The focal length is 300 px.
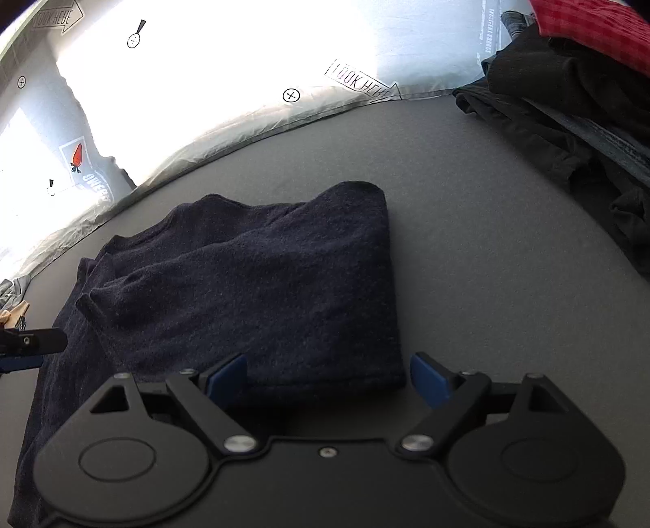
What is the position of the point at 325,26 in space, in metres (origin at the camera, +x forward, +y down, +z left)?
(0.352, -0.405, 0.010)

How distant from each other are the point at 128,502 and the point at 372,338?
0.441 feet

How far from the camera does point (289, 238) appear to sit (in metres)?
0.20

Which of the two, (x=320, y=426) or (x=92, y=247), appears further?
(x=92, y=247)

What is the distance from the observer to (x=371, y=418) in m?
0.15

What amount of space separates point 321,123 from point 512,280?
39.2 cm

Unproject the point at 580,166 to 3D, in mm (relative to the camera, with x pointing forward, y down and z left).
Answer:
(184, -101, -218)

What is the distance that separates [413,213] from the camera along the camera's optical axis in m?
0.25

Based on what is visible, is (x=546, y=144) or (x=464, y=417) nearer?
(x=464, y=417)

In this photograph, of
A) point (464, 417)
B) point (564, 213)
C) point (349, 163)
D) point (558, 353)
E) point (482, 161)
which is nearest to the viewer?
point (464, 417)

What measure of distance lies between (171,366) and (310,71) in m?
0.48

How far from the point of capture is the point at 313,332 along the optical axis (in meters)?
0.15

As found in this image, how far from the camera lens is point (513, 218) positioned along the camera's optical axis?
0.21 m

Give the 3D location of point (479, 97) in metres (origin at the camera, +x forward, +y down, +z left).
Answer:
(0.286, -0.224, -0.179)

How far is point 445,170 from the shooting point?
0.28 m

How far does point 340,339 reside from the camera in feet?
0.49

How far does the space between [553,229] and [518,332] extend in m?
0.10

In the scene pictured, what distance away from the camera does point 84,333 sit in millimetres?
228

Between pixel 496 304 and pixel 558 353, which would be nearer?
pixel 558 353

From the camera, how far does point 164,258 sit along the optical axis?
1.016ft

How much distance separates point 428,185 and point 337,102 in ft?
0.95

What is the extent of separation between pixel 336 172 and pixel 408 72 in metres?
0.27

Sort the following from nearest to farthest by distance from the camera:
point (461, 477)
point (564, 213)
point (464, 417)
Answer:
point (461, 477) < point (464, 417) < point (564, 213)
